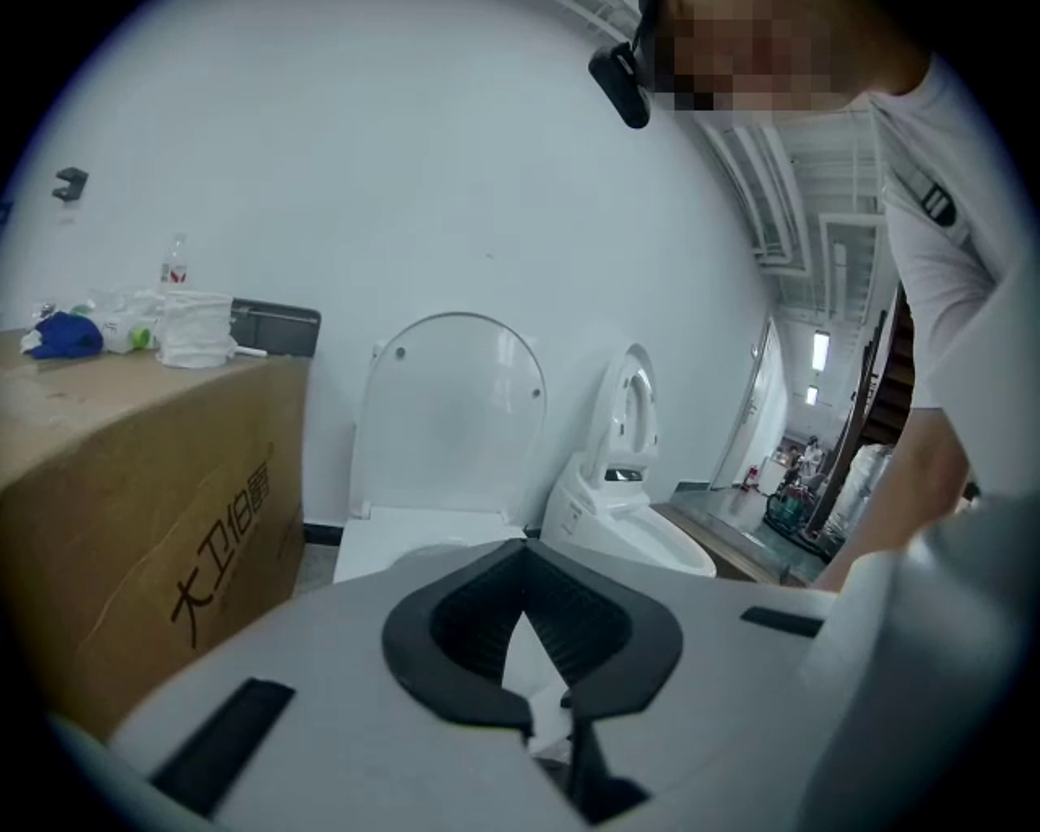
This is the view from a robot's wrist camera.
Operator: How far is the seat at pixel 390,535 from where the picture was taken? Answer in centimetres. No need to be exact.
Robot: about 37 cm
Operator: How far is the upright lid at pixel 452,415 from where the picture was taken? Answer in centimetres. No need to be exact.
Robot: about 44 cm
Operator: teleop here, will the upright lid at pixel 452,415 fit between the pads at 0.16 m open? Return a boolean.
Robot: false
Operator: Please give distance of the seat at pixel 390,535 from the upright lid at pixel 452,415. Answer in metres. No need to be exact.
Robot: about 0.24 m
